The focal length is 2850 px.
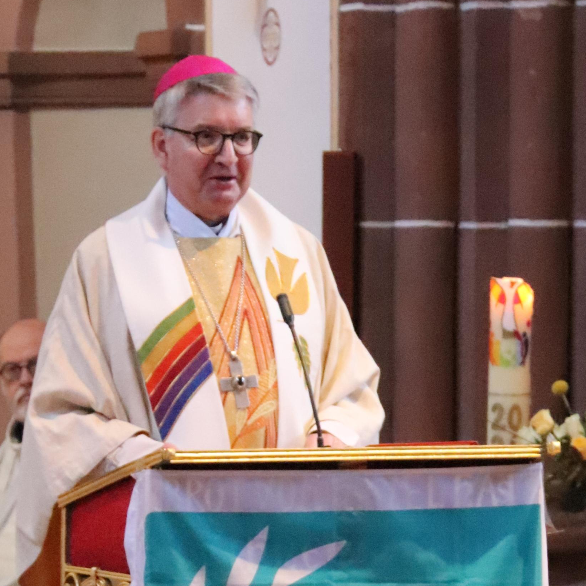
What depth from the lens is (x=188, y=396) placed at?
20.2ft

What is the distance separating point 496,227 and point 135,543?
4.10 metres

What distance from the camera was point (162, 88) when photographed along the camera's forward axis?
6.23m

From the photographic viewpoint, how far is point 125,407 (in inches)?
239

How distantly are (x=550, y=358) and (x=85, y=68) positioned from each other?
4450mm

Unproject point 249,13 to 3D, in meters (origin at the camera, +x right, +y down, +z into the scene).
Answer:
(-0.16, -0.99, 10.13)

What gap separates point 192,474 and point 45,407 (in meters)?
1.21

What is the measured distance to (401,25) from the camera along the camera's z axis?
8871 mm

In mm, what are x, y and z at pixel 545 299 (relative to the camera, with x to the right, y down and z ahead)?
(761, 20, 8589)

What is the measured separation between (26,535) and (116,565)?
0.71 metres

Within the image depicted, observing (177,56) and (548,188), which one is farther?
(177,56)

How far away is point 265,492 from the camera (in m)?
4.74

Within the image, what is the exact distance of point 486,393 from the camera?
28.5ft

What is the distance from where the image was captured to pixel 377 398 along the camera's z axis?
6409 millimetres

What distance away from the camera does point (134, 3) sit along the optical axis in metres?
12.7

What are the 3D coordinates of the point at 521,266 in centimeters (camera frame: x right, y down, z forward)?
(69, -8, 856)

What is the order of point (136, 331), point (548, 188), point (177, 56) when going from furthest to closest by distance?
1. point (177, 56)
2. point (548, 188)
3. point (136, 331)

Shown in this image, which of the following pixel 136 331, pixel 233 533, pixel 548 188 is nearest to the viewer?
pixel 233 533

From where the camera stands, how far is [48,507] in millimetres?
5798

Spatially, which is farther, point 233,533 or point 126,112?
point 126,112

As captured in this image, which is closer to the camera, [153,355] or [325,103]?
[153,355]

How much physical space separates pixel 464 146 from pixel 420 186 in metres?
0.18

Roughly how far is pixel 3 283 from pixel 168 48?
157 cm
